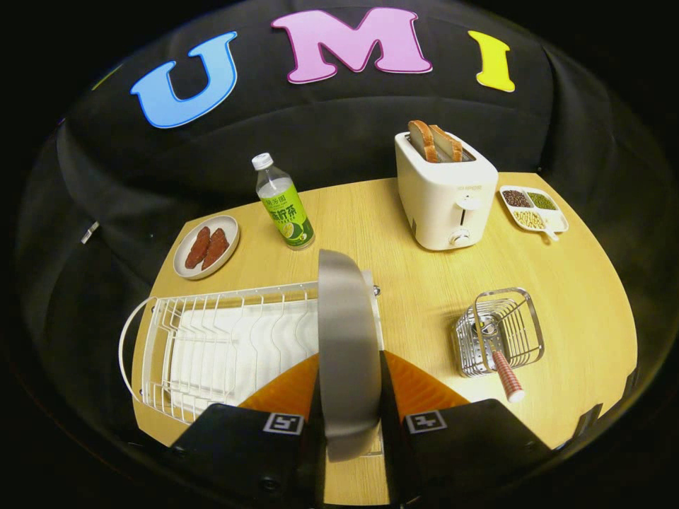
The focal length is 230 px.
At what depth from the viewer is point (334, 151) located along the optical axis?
53.0 cm

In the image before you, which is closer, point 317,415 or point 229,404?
point 317,415

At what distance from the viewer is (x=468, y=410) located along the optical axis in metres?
0.056

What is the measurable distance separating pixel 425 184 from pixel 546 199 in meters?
0.395

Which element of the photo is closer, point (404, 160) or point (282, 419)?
point (282, 419)

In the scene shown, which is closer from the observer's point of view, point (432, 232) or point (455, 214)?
point (455, 214)

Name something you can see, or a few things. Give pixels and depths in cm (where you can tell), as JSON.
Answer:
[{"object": "shiny metal wire basket", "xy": [501, 332]}, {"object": "glossy white plastic toaster", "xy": [444, 194], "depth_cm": 26.5}, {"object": "spoon", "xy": [503, 371]}, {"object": "dish rack", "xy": [214, 346], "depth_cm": 31.0}, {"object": "matt grey plate", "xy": [347, 346]}, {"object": "clear plastic bottle", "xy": [283, 203]}]

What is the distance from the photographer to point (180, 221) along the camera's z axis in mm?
627

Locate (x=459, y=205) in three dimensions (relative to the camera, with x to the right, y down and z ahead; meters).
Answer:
(0.152, -0.074, 0.262)

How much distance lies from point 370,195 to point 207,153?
1.432ft

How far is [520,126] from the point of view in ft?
1.492

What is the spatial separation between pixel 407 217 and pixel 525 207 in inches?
11.06

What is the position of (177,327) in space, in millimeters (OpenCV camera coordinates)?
(-315, 154, 342)

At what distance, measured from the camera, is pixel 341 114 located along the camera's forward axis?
0.448 m

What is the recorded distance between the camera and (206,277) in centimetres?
42.9

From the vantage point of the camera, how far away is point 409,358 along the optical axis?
0.258 metres

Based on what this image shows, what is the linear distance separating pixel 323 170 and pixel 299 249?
0.927 feet

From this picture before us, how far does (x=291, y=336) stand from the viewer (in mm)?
304
